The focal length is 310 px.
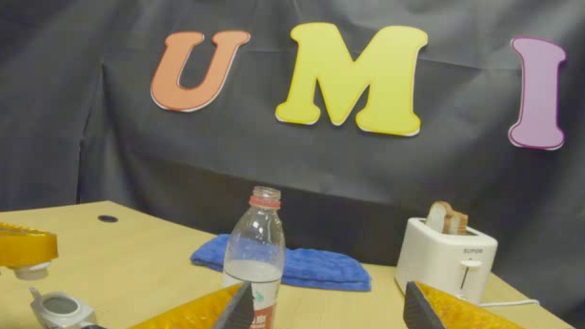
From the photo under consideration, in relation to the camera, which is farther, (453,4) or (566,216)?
(453,4)

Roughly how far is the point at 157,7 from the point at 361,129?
102.7 cm

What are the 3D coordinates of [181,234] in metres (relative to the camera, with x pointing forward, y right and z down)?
(0.727, -0.288, 0.201)

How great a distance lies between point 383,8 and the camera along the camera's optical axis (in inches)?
26.93

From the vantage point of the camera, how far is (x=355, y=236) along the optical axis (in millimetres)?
695

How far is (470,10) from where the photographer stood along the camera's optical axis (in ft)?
1.937

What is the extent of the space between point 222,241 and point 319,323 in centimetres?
29.2

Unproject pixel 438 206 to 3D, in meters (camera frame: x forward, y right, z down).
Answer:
(0.537, 0.280, 0.095)

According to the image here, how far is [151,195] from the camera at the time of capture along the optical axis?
917mm

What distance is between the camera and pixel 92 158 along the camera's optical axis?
973 millimetres

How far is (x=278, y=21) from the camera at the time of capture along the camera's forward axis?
2.629ft

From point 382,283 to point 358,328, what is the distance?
0.677ft

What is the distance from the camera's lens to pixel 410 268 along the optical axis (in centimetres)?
51.2

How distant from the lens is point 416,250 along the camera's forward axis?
1.648 ft

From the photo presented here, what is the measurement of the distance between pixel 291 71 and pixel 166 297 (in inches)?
25.57

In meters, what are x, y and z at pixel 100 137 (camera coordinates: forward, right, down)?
(0.992, -0.742, -0.104)

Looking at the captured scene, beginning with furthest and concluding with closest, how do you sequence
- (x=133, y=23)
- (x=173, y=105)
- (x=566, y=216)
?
(x=133, y=23) > (x=173, y=105) > (x=566, y=216)

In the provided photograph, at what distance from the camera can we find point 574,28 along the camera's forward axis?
1.412ft

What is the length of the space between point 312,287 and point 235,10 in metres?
0.924

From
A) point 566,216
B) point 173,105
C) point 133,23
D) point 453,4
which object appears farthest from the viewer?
point 133,23

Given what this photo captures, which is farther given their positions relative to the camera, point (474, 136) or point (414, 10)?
point (414, 10)

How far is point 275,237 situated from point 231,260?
0.176ft

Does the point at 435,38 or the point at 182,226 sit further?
the point at 182,226
